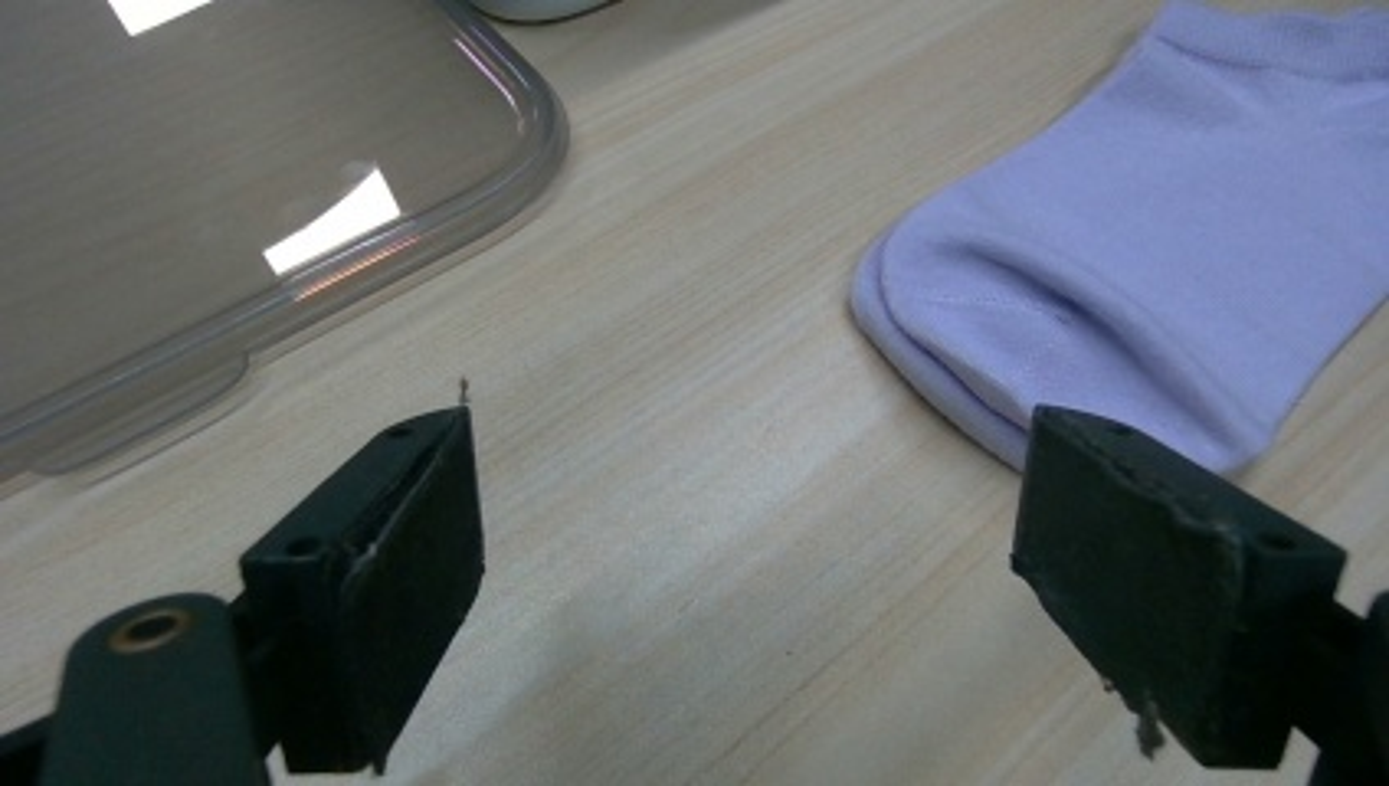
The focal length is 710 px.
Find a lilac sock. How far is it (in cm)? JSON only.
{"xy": [1135, 280], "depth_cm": 16.8}
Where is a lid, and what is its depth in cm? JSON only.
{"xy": [263, 149], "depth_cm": 18.8}
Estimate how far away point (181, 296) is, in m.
0.163
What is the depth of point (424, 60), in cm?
20.8
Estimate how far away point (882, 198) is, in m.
0.182
